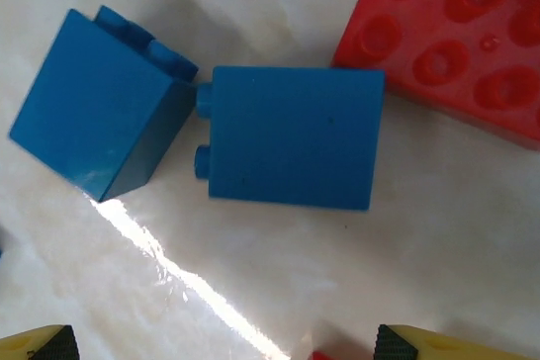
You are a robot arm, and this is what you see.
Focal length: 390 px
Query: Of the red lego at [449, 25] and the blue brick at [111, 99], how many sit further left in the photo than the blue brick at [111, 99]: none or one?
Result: none
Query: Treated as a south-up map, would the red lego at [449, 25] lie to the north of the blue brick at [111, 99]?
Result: no
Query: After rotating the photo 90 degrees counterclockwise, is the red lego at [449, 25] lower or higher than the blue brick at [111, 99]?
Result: higher
